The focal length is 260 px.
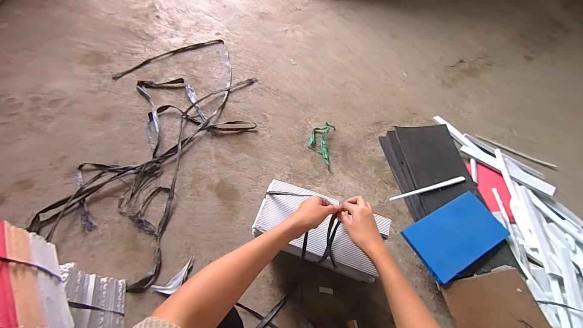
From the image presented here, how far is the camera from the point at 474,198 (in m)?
0.781

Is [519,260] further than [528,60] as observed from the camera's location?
No

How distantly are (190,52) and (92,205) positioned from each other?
759 millimetres

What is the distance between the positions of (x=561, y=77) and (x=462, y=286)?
125.2cm

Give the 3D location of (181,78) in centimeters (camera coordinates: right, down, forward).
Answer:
(-44.3, -34.3, 105.2)

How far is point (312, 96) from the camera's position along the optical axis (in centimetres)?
105.0

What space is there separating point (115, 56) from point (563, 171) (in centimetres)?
182.5

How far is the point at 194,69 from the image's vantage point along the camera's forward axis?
1.112 m

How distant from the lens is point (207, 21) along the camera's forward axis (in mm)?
1319

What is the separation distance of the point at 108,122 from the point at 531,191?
4.680 feet

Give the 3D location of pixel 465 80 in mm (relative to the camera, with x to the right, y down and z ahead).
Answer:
(783, -377, 1178)

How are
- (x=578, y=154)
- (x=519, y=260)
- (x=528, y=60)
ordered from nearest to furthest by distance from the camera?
(x=519, y=260) → (x=578, y=154) → (x=528, y=60)

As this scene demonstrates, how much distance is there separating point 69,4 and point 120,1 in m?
0.231

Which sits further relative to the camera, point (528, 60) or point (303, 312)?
point (528, 60)

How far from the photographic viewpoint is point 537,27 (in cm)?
152.2

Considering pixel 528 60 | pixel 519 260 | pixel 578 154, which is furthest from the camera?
pixel 528 60

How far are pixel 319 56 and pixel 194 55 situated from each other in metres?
0.560

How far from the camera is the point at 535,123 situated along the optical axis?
1.043m

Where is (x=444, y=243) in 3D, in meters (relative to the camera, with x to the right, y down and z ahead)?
(0.407, 0.211, 0.694)

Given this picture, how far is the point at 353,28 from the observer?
1.355m

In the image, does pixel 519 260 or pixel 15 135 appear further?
pixel 15 135

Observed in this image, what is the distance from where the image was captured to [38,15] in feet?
3.940

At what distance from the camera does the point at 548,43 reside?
145.8 cm
